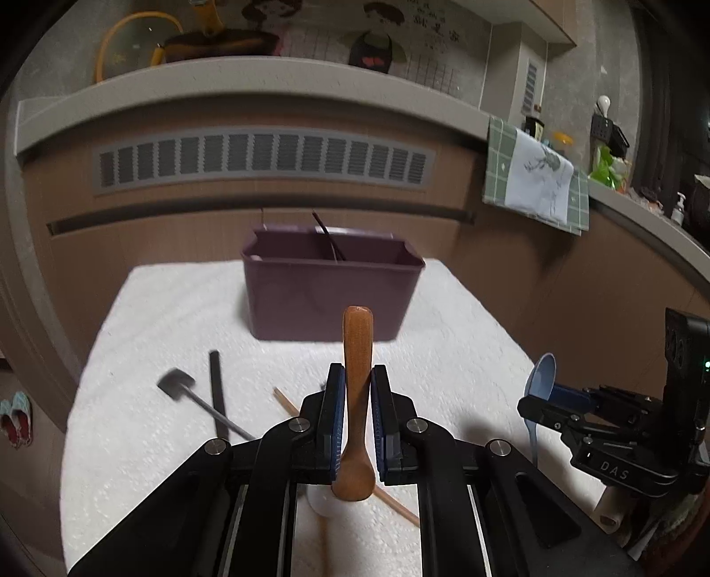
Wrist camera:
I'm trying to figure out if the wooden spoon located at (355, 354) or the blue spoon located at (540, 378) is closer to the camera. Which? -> wooden spoon
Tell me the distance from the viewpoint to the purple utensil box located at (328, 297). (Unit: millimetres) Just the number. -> 274
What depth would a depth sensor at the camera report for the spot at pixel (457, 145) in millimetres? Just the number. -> 430
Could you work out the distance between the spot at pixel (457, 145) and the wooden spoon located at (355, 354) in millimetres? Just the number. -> 491
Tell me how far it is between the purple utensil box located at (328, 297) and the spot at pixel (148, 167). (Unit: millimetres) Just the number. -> 340
